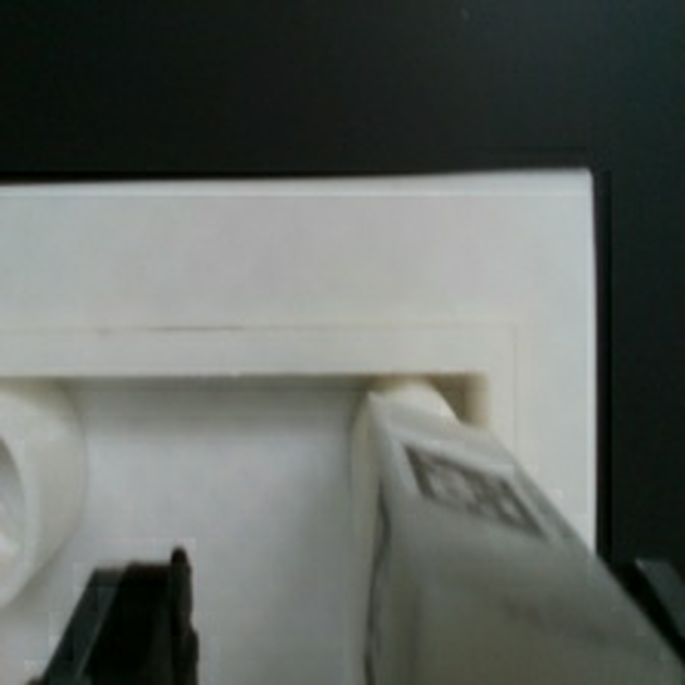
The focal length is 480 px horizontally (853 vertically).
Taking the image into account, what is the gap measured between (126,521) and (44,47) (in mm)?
85

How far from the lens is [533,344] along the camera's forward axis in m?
0.124

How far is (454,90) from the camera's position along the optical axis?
0.486 ft

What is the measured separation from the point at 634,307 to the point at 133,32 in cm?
16.2

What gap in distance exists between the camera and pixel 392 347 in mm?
124

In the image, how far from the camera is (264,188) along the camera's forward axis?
0.122 meters

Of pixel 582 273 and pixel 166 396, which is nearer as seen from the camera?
pixel 582 273

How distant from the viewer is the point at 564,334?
4.88 inches

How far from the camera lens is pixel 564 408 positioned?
125 millimetres

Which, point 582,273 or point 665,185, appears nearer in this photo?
point 582,273

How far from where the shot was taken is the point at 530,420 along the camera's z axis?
12.5cm

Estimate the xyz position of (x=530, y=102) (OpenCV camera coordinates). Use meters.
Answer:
(0.056, -0.040, 0.148)

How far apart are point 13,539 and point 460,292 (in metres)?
0.129

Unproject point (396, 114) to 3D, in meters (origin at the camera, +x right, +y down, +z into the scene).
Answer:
(0.015, -0.038, 0.148)

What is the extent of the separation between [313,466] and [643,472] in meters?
0.106

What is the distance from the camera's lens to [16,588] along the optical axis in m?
0.128
